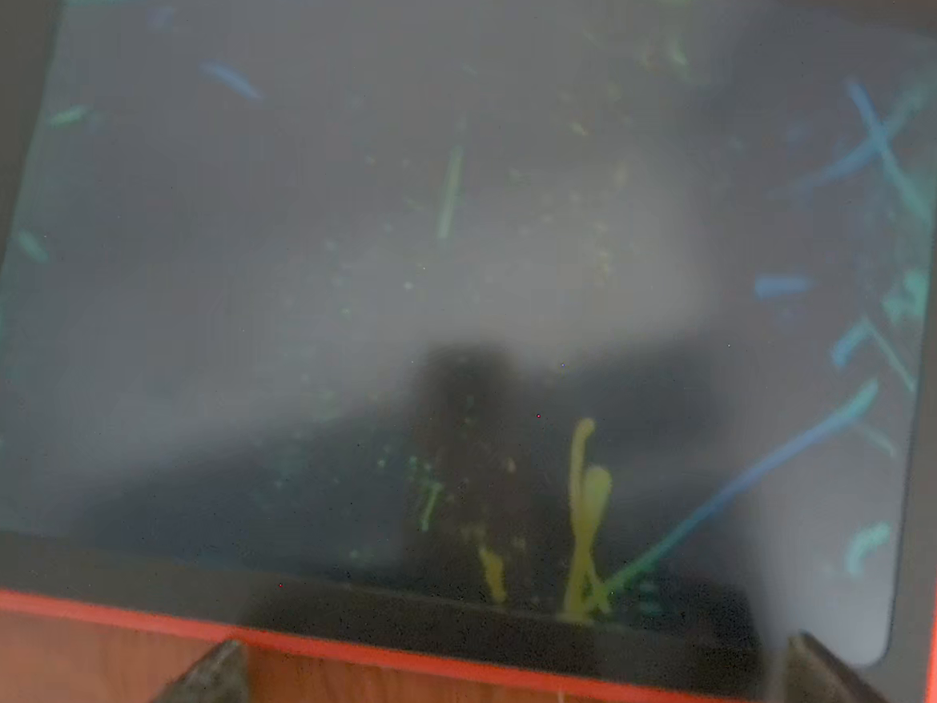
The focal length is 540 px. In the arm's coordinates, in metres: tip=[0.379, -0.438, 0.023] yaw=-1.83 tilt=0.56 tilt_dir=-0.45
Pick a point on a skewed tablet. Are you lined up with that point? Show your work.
Skewed tablet: at (429, 229)
Where the gripper would land: (519, 652)
Error right in the picture ≈ -0.017 m
Error up in the picture ≈ 0.072 m
Picture right, in the arm's axes = (cos(yaw), sin(yaw)) = (cos(-1.83), sin(-1.83)) = (-0.256, -0.967)
Picture up, in the arm's axes = (-sin(yaw), cos(yaw)) = (0.967, -0.256)
Move = error right × picture right + error up × picture up = -0.017 × (-0.256, -0.967) + 0.072 × (0.967, -0.256) = (0.074, -0.002) m
New position = tip + move = (0.379, -0.438) + (0.074, -0.002) = (0.453, -0.440) m
Distance to move = √(0.074² + (-0.002)²) = 0.074 m
Lined up (within 0.02 m)? 0.074 ≥ 0.02, so no
